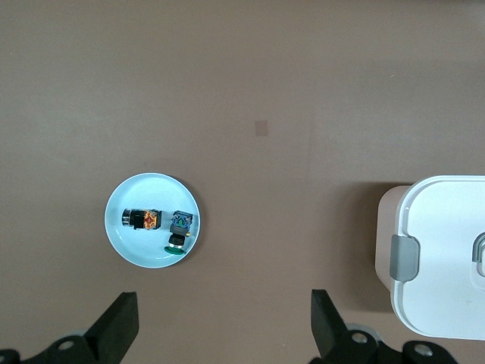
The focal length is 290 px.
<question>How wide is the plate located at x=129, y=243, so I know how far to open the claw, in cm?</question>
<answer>About 19 centimetres.</answer>
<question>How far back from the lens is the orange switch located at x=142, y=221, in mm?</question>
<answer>I'd say 549 millimetres.</answer>
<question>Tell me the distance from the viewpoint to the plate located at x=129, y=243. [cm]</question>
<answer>Depth: 58 centimetres.</answer>
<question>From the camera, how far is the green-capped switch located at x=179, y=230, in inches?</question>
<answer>22 inches or so.</answer>
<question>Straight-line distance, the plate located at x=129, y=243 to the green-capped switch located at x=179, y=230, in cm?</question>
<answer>The distance is about 12 centimetres.</answer>
